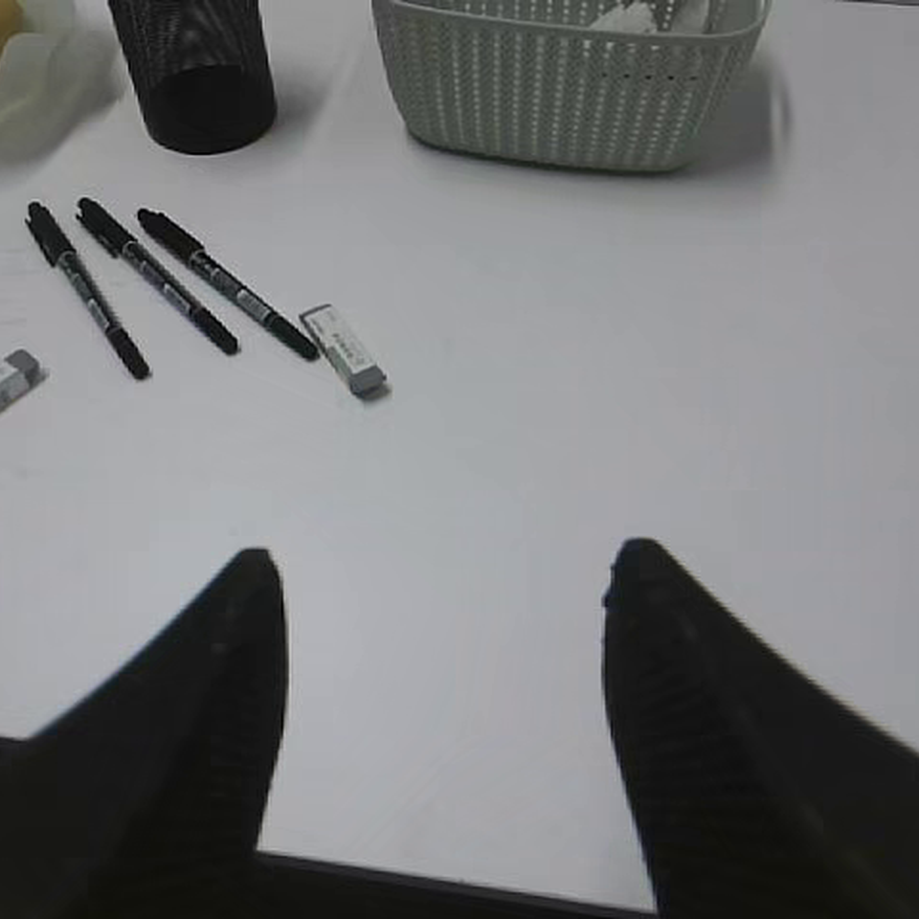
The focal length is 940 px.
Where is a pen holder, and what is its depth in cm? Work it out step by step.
Pixel: (192, 66)
Endpoints: (133, 82), (267, 58)
Apparent size = sqrt((267 - 133)^2 + (82 - 58)^2) = 136 px
True size: about 7.0 cm
Distance = focal length * true size / apparent size = 940 * 7.0 / 136 = 48.4 cm
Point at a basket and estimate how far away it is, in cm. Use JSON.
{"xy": [561, 79], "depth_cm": 45.5}
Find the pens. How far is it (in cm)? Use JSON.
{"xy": [159, 286], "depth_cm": 44.5}
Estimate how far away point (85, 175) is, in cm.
49.8
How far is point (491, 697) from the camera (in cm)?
33.4
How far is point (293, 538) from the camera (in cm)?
37.1
